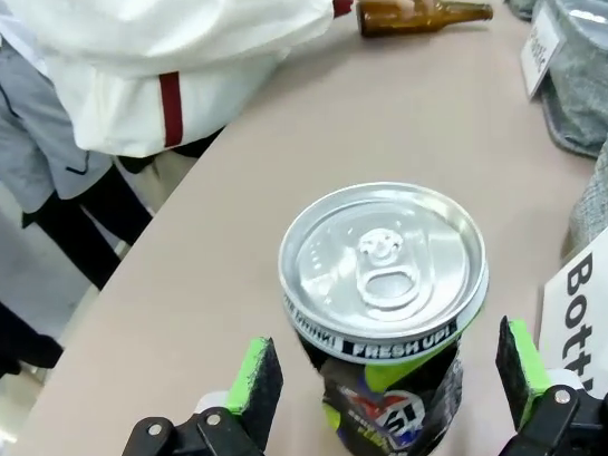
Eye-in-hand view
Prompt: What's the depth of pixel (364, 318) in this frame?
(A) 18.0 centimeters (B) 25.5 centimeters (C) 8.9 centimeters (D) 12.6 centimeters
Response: (C)

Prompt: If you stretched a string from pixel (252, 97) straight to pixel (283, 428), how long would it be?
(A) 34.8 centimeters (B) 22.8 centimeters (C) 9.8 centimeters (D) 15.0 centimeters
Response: (A)

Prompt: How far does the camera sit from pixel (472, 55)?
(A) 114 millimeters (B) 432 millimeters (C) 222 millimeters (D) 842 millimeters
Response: (B)

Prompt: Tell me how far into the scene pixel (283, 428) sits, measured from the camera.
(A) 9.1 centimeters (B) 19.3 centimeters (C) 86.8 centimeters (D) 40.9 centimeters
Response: (B)

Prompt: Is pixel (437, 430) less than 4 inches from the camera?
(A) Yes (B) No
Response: (B)

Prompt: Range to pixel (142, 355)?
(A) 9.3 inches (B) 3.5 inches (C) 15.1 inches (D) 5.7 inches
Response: (A)

